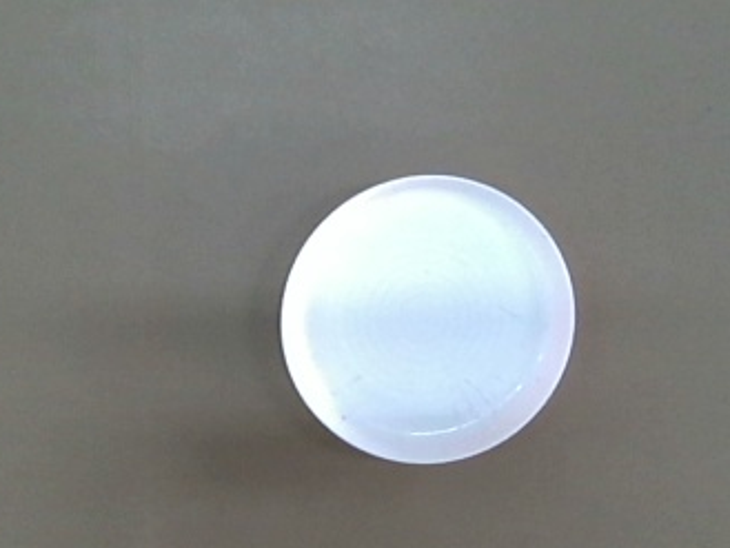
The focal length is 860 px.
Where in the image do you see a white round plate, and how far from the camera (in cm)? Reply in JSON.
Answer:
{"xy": [429, 318], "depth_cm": 55.6}

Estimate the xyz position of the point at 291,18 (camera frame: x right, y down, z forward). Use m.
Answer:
(-0.046, -0.156, 0.534)

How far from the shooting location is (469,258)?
1.815 feet

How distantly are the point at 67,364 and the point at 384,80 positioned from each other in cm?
27.3

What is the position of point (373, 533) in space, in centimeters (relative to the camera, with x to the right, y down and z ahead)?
(0.6, 17.7, 57.8)

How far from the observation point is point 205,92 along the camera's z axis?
0.53m

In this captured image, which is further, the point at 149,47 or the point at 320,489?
the point at 320,489

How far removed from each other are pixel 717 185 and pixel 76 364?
16.86 inches

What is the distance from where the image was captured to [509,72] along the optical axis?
1.799 ft

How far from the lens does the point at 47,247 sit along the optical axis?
538 millimetres

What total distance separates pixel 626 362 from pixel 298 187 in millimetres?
244

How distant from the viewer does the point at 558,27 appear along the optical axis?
0.55 meters

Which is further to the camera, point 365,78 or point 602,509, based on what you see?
point 602,509

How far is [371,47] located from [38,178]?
0.735ft

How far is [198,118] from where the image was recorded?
0.54 meters

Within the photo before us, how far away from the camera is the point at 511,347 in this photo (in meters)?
0.56

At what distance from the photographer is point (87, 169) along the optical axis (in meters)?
0.53
